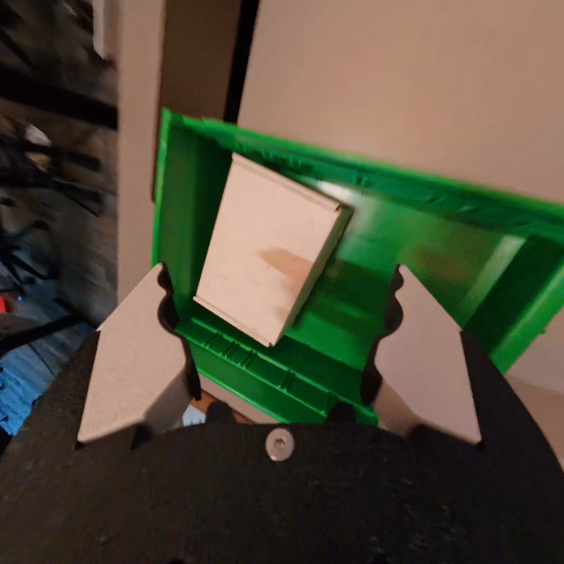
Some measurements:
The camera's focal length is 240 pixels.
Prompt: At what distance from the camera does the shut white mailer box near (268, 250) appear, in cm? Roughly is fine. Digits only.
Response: 22

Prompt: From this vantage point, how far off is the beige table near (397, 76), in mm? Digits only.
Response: 193

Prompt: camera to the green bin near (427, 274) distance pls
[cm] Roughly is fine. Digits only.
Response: 22

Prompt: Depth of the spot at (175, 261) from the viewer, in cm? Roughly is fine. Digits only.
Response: 24

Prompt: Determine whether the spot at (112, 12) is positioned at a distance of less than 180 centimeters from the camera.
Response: Yes

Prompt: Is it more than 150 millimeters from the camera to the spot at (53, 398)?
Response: No

